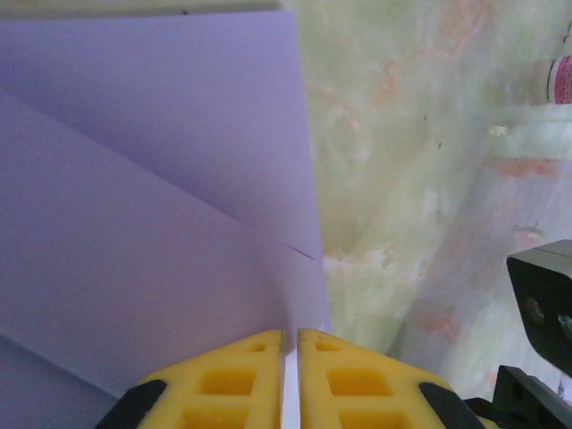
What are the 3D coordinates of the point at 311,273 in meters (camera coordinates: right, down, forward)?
(0.007, 0.017, 0.100)

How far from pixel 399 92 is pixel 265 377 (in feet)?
0.309

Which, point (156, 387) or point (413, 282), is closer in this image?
point (156, 387)

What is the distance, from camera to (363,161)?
10.7 centimetres

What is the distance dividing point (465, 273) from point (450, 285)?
0.016m

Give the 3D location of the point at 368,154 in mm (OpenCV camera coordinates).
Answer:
(25, -19, 108)

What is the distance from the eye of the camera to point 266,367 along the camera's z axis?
0.227ft

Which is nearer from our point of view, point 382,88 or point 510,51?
point 382,88

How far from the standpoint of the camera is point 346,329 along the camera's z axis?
0.117 metres

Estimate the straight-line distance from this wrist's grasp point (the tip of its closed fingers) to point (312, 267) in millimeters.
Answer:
17

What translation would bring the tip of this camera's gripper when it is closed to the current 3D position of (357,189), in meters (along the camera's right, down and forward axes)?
(0.021, -0.037, 0.012)

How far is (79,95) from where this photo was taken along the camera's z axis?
0.055 m

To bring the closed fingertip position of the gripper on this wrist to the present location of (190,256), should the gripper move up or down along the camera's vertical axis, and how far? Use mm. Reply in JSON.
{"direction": "up", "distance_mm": 21}

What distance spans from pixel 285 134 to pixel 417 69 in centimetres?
6.4

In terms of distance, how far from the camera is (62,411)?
0.203 feet

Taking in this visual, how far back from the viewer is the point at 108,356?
66mm

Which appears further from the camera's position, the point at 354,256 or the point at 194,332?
the point at 354,256

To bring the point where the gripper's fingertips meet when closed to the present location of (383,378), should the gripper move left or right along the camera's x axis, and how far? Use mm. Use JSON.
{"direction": "right", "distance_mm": 17}

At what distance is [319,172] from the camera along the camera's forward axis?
0.095 meters

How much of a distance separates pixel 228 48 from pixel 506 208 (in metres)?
0.201

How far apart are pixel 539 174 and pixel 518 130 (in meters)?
0.067

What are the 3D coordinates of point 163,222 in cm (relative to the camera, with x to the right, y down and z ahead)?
(-2.4, 0.2, 6.8)

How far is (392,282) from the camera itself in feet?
0.433

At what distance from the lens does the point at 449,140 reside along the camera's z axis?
0.143 meters

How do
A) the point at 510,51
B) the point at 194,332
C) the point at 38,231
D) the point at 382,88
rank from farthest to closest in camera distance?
the point at 510,51, the point at 382,88, the point at 194,332, the point at 38,231

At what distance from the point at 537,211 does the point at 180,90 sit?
0.932ft

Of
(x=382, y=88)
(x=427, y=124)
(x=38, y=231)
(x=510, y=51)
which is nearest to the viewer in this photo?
(x=38, y=231)
